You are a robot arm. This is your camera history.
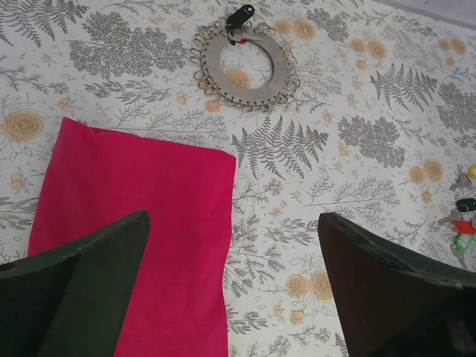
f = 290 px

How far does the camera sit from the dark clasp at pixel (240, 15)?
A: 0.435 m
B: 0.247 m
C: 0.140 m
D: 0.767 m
A
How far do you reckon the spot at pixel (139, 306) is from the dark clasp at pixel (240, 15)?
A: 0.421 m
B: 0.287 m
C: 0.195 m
A
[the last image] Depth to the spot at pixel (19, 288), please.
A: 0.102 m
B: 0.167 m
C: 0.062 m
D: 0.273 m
C
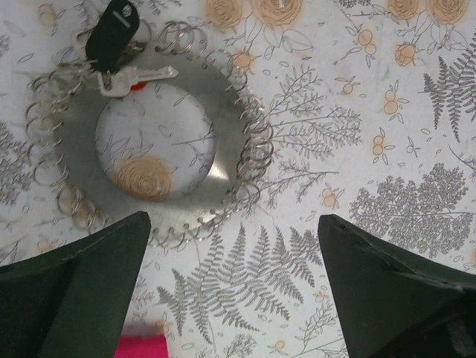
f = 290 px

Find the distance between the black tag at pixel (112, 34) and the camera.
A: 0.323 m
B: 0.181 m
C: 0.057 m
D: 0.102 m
B
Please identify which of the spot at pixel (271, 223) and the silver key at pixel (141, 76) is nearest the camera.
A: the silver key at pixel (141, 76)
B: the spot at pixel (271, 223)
A
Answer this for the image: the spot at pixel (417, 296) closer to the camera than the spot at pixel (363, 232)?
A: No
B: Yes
B
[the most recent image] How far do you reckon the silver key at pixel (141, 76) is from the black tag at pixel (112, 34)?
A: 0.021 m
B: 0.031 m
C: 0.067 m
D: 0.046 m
B
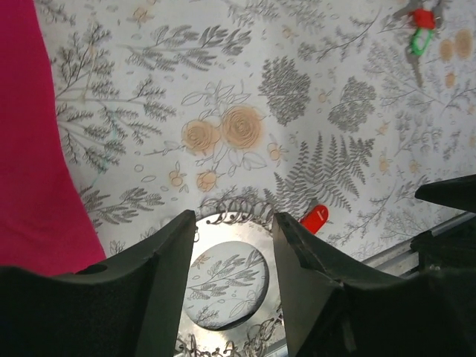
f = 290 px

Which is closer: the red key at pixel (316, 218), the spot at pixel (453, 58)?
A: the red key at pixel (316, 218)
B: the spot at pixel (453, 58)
A
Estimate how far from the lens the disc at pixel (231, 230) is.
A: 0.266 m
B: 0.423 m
A
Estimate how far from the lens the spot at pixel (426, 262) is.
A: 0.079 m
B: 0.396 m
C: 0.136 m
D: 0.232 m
B
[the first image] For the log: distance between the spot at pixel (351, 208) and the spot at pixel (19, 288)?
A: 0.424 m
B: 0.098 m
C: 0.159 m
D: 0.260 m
A
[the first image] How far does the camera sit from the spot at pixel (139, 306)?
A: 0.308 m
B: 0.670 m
A
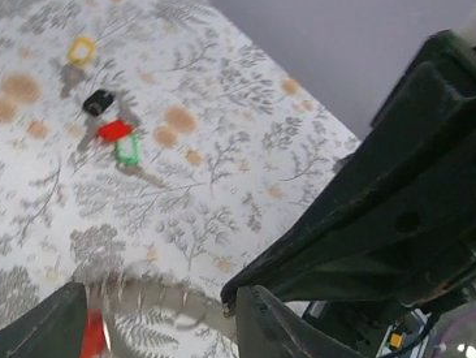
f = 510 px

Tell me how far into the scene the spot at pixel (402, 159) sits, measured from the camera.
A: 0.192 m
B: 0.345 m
A
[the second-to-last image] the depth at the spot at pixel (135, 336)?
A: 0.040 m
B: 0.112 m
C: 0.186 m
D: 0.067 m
D
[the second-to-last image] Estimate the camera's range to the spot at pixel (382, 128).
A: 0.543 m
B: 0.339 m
B
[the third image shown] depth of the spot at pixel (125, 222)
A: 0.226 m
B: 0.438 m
A
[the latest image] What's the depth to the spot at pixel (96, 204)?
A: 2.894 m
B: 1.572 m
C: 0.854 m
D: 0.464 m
D
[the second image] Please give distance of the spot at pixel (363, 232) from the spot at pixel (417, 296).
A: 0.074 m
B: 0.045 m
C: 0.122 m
B
